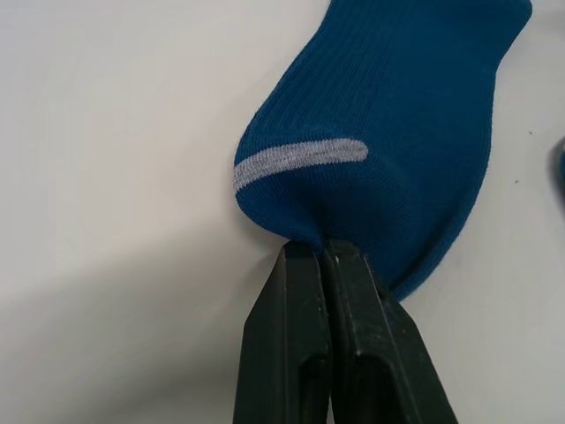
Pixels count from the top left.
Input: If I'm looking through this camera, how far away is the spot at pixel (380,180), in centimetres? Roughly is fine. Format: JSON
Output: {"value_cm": 10}
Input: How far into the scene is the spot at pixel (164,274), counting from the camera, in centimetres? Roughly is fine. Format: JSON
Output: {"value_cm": 9}
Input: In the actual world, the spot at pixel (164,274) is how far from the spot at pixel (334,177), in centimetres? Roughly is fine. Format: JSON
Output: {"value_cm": 5}
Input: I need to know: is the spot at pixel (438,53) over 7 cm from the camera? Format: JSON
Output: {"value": true}
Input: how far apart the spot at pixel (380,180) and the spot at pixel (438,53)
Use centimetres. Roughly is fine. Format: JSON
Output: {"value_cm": 8}
